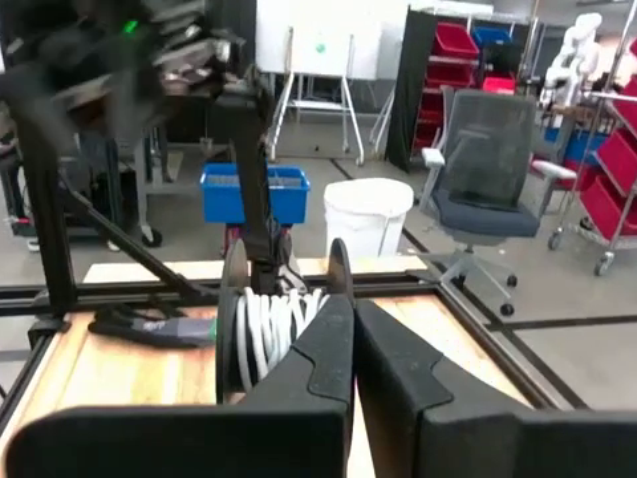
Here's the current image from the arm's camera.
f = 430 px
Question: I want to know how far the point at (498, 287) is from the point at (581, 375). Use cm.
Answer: 64.7

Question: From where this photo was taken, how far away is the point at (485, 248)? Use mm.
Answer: 2941

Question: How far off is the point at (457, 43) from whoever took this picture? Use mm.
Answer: 4721

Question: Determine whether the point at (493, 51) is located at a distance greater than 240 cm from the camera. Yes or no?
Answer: Yes.

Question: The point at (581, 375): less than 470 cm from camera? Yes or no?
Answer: Yes.

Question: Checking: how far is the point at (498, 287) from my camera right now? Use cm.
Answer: 248.0

